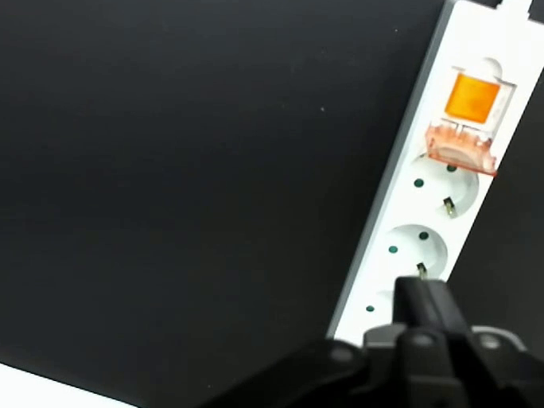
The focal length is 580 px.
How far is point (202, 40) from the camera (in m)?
0.314
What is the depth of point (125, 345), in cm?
40.9
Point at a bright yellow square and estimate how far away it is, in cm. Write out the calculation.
Position in the image: (472, 98)
Endpoints: (452, 92), (491, 106)
Apparent size = √((491 − 452)² + (106 − 92)²) = 41 px
Physical size ≈ 2.1 cm
Distance = focal length × physical size / apparent size = 580 × 2.1 / 41 = 29.7 cm
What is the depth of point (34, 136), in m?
0.345
